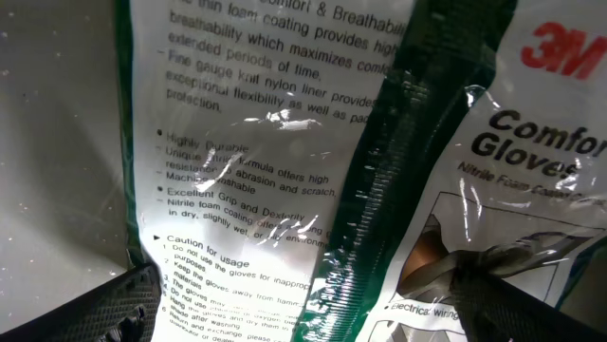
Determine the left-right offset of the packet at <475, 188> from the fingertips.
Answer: 1.7 inches right
